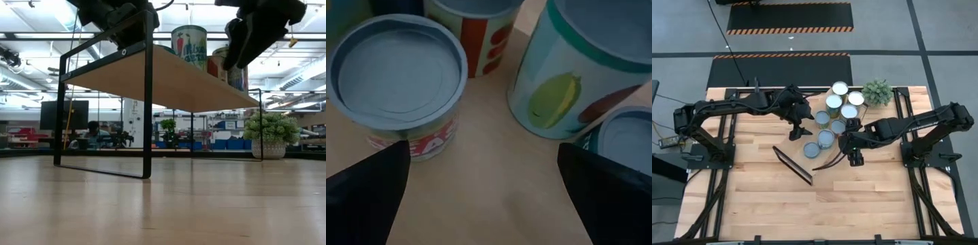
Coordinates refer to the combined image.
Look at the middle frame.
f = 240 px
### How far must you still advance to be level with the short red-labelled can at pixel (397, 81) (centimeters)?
1.0cm along the approach axis.

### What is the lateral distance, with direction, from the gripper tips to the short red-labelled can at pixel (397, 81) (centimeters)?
Something like 4.1cm to the left.

